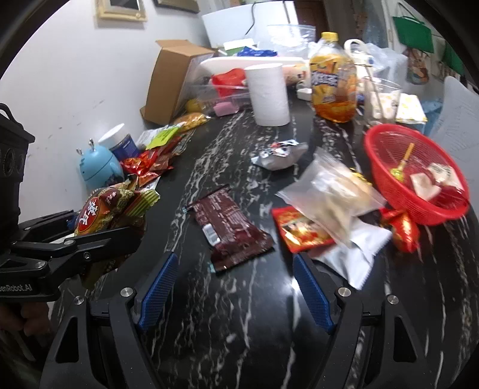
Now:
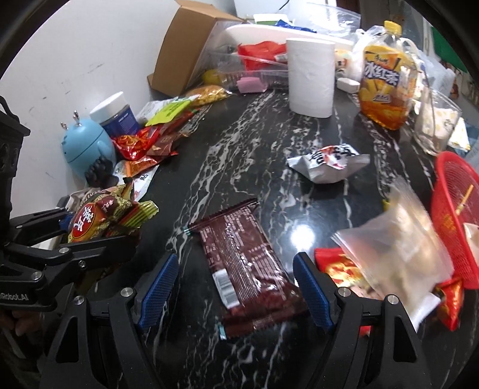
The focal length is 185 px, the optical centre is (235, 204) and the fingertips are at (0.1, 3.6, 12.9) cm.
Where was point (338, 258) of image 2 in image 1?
[286, 210]
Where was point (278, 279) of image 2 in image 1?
[244, 223]
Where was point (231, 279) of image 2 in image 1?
[214, 229]
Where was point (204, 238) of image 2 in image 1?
[196, 210]
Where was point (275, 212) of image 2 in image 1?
[244, 193]
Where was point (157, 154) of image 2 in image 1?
[157, 169]
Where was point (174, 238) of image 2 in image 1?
[176, 220]
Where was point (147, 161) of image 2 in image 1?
[150, 175]
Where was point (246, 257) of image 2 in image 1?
[222, 214]
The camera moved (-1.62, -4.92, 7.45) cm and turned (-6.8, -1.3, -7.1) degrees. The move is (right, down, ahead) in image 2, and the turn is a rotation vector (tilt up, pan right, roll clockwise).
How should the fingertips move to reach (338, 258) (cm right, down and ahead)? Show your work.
In image 1: (286, 210)
Lens distortion: too large to triangulate
Depth ≈ 11.8 cm
Right of the camera ≈ 7.6 cm
Down from the camera ≈ 4.0 cm
From the fingertips = (right, down, depth) - fingertips = (7.6, 4.0, 11.8) - (0.1, 3.6, 12.9) = (7.5, 0.4, -1.1) cm
Would the fingertips close on that exact spot? no
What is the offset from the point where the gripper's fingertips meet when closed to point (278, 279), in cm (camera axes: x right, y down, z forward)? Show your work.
In image 1: (244, 223)
Lens distortion: small
With the camera's turn undone = (244, 223) rotated by (6.8, 1.3, 7.1) degrees = (247, 202)
Disparity in y = 202 - 279 = -77 px
Pixels from centre = 202 - 204 = -2 px
Depth = (focal length × move down - pixels from centre × move ahead) / disparity = (185 × (-4.92) - (-2) × 7.45) / (-77) = (-910.2 - (-14.9)) / (-77) = -895.3 / (-77) = 11.6 cm
Right of the camera ≈ 2.9 cm
Down from the camera ≈ 5.1 cm
From the fingertips = (right, down, depth) - fingertips = (2.9, 5.1, 11.6) - (0.1, 3.6, 12.9) = (2.8, 1.5, -1.3) cm
Would the fingertips close on that exact spot? maybe
